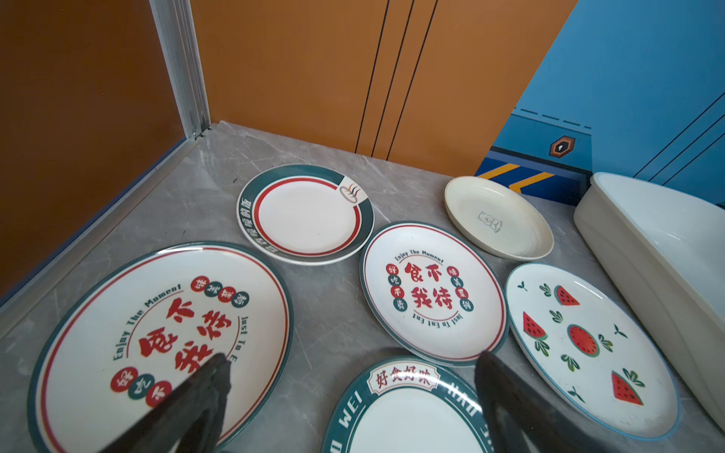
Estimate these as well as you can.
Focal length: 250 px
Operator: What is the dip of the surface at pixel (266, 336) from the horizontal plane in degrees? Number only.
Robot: 22
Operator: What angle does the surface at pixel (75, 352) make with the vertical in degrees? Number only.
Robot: 59
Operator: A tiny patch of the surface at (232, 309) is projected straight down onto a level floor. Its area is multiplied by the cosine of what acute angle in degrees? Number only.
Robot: 4
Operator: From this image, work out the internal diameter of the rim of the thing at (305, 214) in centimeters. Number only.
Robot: 18.4
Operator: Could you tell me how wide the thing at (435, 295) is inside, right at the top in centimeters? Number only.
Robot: 18.6
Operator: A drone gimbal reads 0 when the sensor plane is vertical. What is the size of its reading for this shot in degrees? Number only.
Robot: 44
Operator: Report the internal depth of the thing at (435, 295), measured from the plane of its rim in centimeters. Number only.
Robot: 1.8
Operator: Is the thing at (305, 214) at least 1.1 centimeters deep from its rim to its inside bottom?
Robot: yep
